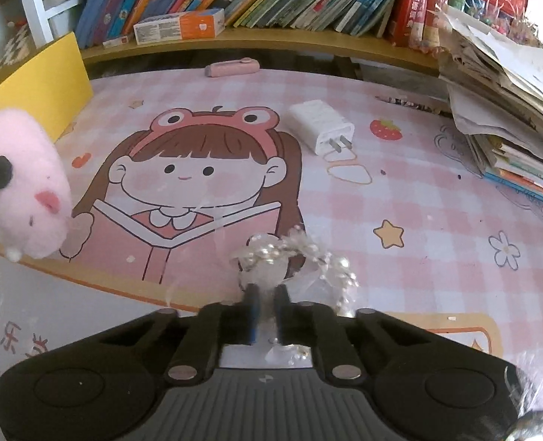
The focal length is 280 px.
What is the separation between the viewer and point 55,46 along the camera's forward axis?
22.9cm

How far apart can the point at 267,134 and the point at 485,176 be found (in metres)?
0.250

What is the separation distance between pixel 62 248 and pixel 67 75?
0.264 m

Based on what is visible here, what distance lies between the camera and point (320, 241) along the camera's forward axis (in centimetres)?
19.6

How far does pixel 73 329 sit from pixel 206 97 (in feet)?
0.944

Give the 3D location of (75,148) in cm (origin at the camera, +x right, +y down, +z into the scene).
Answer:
(-23.5, -8.8, 26.7)

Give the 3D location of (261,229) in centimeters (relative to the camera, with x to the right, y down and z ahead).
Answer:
(-0.8, 0.7, 20.2)

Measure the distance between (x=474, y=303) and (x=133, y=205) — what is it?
0.286 meters

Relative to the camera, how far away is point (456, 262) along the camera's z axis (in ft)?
0.606

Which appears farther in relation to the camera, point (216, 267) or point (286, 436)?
point (216, 267)

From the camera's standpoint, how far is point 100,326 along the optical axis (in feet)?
0.503

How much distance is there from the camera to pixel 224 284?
177 millimetres

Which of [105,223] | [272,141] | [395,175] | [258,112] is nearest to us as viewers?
[105,223]

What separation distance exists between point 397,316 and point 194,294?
5.28 inches

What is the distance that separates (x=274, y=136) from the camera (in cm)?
26.5

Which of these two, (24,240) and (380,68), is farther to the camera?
(380,68)

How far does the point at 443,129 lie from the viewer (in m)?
0.290

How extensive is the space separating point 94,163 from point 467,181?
393 mm

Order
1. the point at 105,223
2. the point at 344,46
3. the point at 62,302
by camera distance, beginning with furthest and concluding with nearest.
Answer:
1. the point at 344,46
2. the point at 105,223
3. the point at 62,302

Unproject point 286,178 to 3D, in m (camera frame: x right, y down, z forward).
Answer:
(0.012, -0.035, 0.232)

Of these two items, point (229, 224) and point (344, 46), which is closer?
point (229, 224)

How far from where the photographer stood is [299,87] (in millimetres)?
329

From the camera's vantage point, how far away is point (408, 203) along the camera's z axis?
21.8 cm
